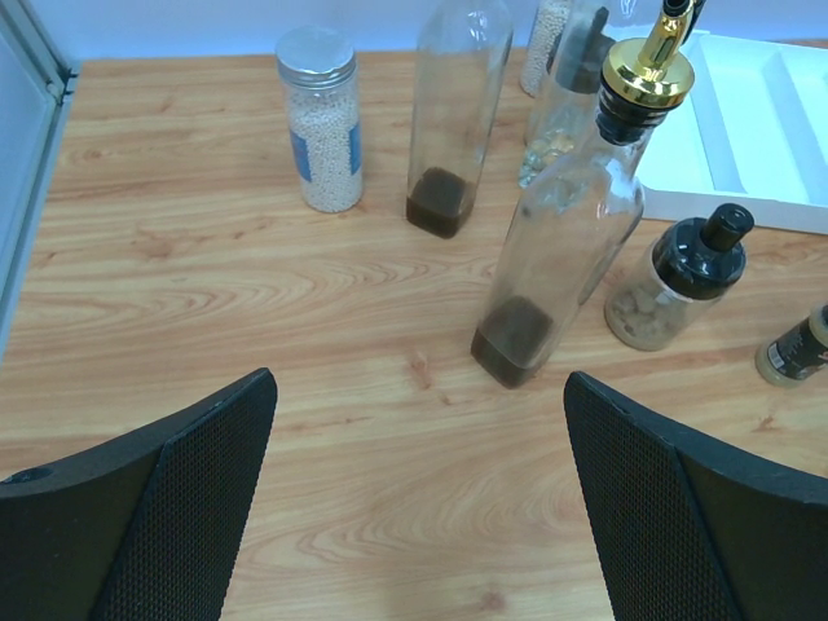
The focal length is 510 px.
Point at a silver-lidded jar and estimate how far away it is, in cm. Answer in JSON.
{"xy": [315, 57], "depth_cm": 36.2}
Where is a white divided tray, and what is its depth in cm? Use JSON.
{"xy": [745, 141], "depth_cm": 56.4}
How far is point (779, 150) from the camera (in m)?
0.560
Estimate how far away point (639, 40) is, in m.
0.195
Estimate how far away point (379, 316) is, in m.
0.430
